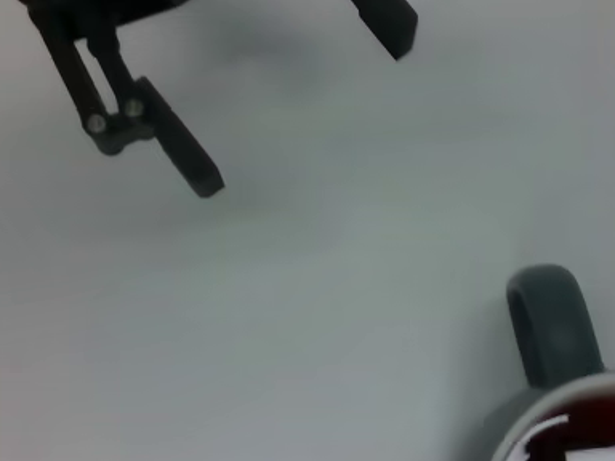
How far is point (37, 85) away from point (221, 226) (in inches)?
3.54

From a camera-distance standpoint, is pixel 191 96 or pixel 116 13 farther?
pixel 191 96

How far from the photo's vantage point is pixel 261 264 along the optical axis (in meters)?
0.346

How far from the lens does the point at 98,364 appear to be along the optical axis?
34.2 cm

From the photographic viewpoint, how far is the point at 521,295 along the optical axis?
1.025ft

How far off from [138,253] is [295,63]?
0.298 ft

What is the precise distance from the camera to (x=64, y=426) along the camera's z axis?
1.108 ft

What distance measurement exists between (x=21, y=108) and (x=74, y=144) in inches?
1.00

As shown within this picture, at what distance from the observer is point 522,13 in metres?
0.360

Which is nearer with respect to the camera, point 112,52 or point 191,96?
point 112,52

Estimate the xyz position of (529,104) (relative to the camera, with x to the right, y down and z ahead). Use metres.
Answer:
(0.081, -0.046, 0.350)

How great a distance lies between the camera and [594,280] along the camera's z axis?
0.330 m

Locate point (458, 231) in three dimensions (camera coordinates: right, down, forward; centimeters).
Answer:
(5.4, 0.0, 34.1)

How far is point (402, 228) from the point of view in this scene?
34.3cm

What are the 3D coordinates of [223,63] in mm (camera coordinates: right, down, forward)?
(-31, -63, 368)

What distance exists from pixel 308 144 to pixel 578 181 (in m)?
0.099

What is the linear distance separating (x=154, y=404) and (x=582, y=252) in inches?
6.17

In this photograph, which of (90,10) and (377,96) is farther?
(377,96)

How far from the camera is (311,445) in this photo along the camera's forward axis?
1.071 feet

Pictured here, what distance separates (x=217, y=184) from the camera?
27.9 centimetres

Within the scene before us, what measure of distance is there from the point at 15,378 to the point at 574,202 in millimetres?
204
